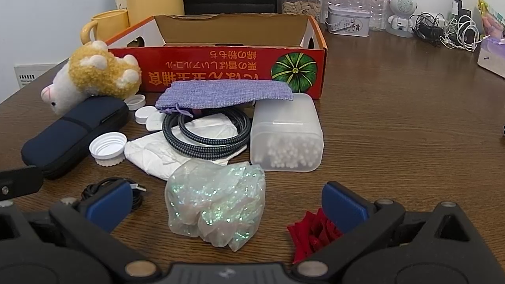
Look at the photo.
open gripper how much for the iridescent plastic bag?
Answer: 6.5 centimetres
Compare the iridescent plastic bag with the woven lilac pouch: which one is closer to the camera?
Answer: the iridescent plastic bag
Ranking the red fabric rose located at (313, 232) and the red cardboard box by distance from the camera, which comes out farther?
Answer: the red cardboard box
